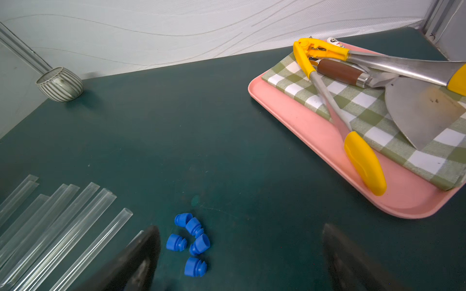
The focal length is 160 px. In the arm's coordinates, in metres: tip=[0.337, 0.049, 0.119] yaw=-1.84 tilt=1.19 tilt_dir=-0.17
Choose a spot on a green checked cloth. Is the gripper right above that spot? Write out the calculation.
Green checked cloth: pixel (353, 101)
Going straight down, the gripper lands at: (261, 262)
Gap right in the picture ≈ 0.160 m
Gap up in the picture ≈ 0.189 m
Picture right, in the arm's axes = (cos(yaw), sin(yaw)) = (cos(-1.84), sin(-1.84)) = (-0.266, -0.964)
Picture up, in the arm's axes = (-sin(yaw), cos(yaw)) = (0.964, -0.266)
Move = gap right × picture right + gap up × picture up = 0.160 × (-0.266, -0.964) + 0.189 × (0.964, -0.266) = (0.140, -0.205) m
Target = tip + move = (0.337, 0.049) + (0.140, -0.205) = (0.477, -0.156) m
Distance to move = √(0.140² + (-0.205)²) = 0.248 m
Lined up (within 0.02 m)? 0.248 ≥ 0.02, so no
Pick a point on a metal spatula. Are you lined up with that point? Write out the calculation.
Metal spatula: pixel (423, 113)
Going straight down, the gripper lands at: (261, 262)
Gap right in the picture ≈ 0.219 m
Gap up in the picture ≈ 0.138 m
Picture right, in the arm's axes = (cos(yaw), sin(yaw)) = (cos(-1.84), sin(-1.84)) = (-0.266, -0.964)
Picture up, in the arm's axes = (-sin(yaw), cos(yaw)) = (0.964, -0.266)
Move = gap right × picture right + gap up × picture up = 0.219 × (-0.266, -0.964) + 0.138 × (0.964, -0.266) = (0.075, -0.248) m
Target = tip + move = (0.337, 0.049) + (0.075, -0.248) = (0.412, -0.199) m
Distance to move = √(0.075² + (-0.248)²) = 0.259 m
Lined up (within 0.02 m)? 0.259 ≥ 0.02, so no
